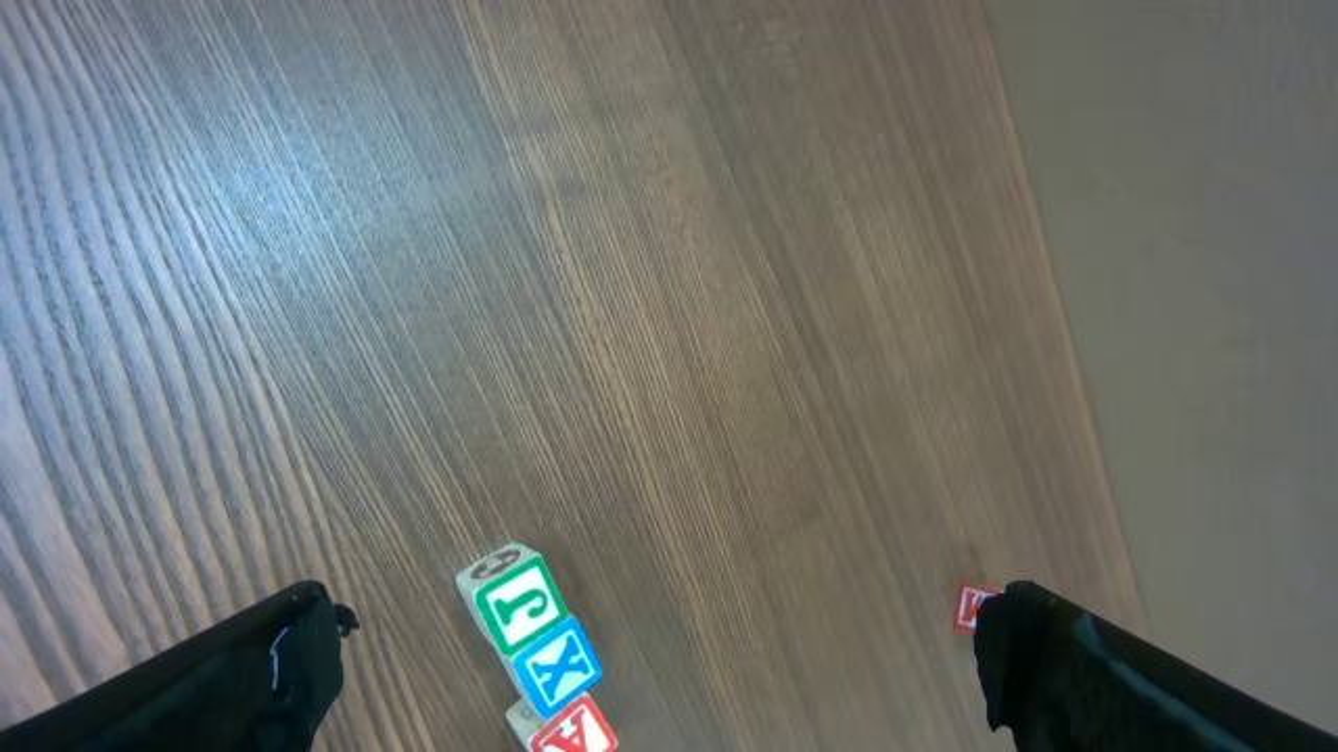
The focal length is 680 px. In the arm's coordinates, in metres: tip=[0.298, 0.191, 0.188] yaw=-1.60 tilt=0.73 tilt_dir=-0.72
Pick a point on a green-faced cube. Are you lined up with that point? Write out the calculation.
Green-faced cube: pixel (509, 588)
Spot straight below the gripper: (414, 495)
Gap right in the image ≈ 0.030 m
Gap up in the image ≈ -0.034 m
Image right, in the arm's axes = (cos(yaw), sin(yaw)) = (cos(-1.60), sin(-1.60)) = (-0.029, -1.000)
Image up, in the arm's axes = (-sin(yaw), cos(yaw)) = (1.000, -0.029)
Move = gap right · image right + gap up · image up = 0.030 · (-0.029, -1.000) + (-0.034) · (1.000, -0.029) = (-0.035, -0.029) m
New position = tip + move = (0.298, 0.191) + (-0.035, -0.029) = (0.263, 0.162) m
Length of the move = √((-0.035)² + (-0.029)²) = 0.045 m
Lined up (within 0.02 m)? 0.045 ≥ 0.02, so no
